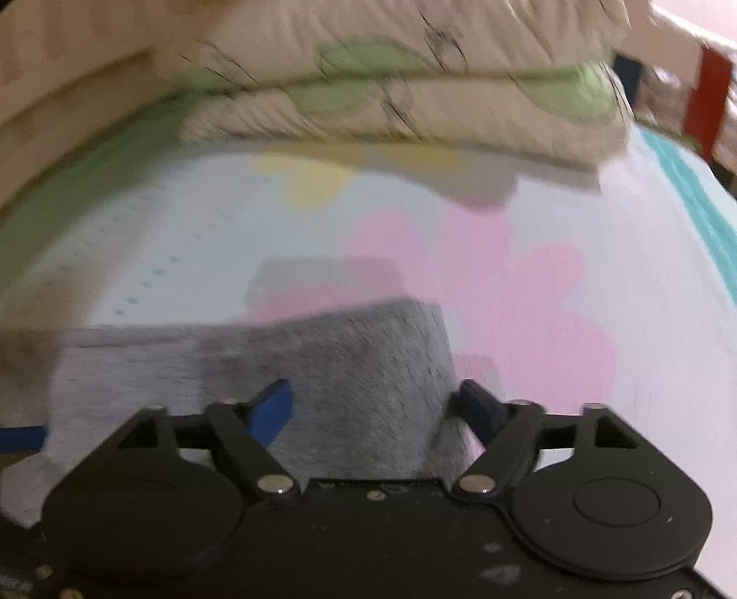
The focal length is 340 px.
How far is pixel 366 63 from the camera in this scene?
11.85 inches

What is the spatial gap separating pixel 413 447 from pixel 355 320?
0.07 meters

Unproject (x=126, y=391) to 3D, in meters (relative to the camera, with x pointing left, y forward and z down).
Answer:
(0.144, 0.156, 0.047)

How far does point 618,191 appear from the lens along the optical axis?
32.0 centimetres

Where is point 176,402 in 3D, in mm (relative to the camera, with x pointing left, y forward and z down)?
(106, 156, 49)

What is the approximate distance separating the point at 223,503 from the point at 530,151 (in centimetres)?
40.8

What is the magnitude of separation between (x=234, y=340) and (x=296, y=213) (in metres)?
0.16

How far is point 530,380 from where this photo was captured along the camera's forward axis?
0.18 m

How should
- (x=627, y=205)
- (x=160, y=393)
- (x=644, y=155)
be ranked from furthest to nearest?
(x=644, y=155), (x=627, y=205), (x=160, y=393)

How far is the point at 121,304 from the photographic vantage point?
0.770ft

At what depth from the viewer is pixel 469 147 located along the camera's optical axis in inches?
14.07

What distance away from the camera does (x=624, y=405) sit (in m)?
0.16

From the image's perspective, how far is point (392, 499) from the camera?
2.16 inches

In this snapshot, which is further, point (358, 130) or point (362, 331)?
point (358, 130)

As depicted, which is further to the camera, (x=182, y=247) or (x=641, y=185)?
(x=641, y=185)

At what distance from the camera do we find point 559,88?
10.23 inches

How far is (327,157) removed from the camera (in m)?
0.36

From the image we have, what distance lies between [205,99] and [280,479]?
22.01 inches

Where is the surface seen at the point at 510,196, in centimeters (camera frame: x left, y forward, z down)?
(-13.2, 30.5, -11.1)

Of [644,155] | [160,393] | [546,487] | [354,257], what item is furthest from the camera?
[644,155]

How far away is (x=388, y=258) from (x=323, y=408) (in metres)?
0.14

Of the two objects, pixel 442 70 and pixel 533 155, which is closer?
pixel 442 70

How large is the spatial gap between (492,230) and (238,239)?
21.9cm
